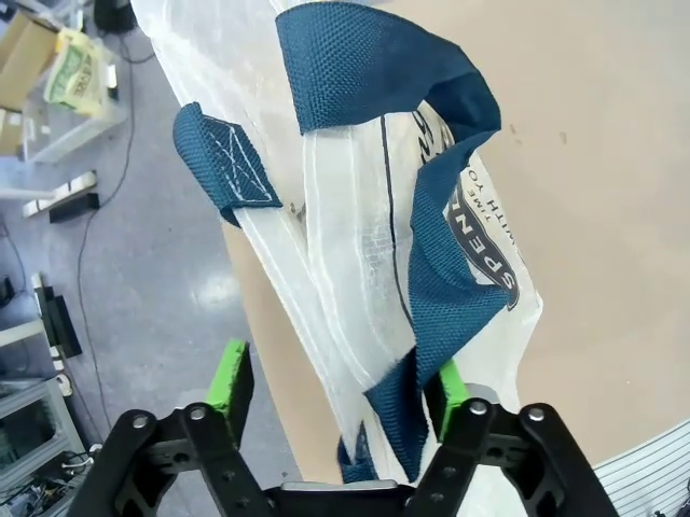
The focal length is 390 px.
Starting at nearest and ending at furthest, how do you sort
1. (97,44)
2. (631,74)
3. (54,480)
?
(631,74) → (97,44) → (54,480)

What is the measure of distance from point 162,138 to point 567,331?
5.003 ft

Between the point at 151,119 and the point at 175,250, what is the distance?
0.556 m

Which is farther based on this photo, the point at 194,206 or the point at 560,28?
the point at 194,206

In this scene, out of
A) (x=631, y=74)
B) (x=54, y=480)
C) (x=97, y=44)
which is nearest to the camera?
(x=631, y=74)

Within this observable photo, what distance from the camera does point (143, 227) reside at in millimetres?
1489

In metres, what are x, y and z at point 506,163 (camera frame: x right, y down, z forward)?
(0.174, -0.106, 0.366)

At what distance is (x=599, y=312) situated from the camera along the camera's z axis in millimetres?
367

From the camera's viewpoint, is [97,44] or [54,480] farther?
[54,480]

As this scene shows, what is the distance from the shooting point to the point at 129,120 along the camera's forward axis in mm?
1413

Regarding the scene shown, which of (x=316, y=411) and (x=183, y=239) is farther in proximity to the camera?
(x=183, y=239)

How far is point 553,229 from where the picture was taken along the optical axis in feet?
1.202

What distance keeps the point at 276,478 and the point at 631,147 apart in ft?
5.402

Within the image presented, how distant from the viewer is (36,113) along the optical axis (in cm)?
127.2

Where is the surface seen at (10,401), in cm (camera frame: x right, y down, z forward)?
(-170.0, 70.2, 143.6)

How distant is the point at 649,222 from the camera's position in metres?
0.355

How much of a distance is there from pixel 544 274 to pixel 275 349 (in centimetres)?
31.9

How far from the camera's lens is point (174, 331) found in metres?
1.550

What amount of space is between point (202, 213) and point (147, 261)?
0.339 meters

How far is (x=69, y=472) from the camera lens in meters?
1.725

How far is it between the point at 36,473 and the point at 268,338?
2203 mm

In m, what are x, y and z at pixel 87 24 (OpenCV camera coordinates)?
(-1.144, -1.118, 1.287)

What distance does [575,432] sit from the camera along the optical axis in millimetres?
378
